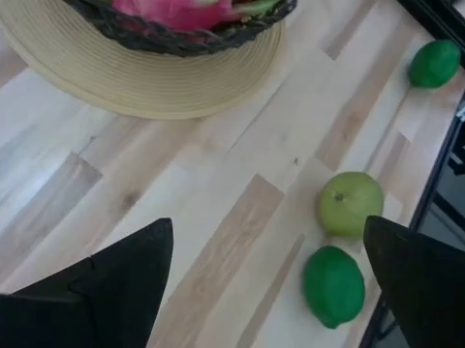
(1) the green pear at x=350, y=202 how wide
Tell me briefly.
Solution: roughly 73 millimetres
(2) So how far is the basket at x=154, y=39 from the green pear at x=350, y=202? Tell me briefly.
Solution: Around 266 millimetres.
(3) How far off is the basket from whoever took this picture? Tell me briefly.
Solution: 286 millimetres, roughly.
